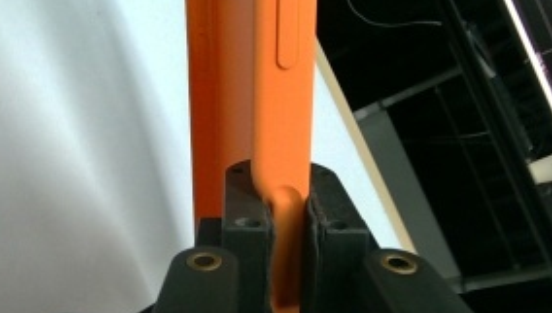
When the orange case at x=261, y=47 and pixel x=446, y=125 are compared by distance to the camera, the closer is the orange case at x=261, y=47.
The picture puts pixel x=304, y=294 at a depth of 8.2 centimeters.
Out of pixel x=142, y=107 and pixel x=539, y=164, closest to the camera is pixel x=142, y=107.
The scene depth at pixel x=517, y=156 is 96.8 centimeters.
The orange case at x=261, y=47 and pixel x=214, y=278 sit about 4.0 centimeters from each other.
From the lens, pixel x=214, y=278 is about 6.4 centimeters away.
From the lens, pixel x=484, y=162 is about 149.8 centimeters away.
